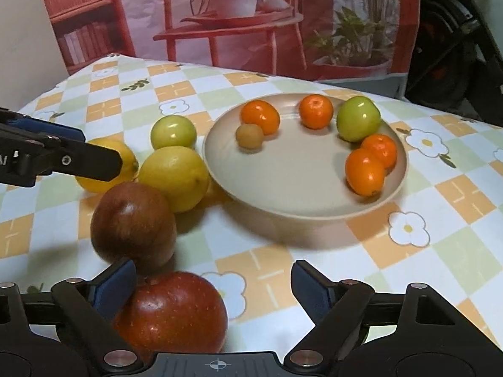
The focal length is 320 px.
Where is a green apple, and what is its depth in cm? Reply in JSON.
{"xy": [173, 131], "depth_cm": 31.1}
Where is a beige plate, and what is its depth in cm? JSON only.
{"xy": [288, 200], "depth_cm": 26.7}
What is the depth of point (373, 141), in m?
0.27
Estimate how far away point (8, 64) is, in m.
1.01
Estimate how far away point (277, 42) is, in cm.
91.5
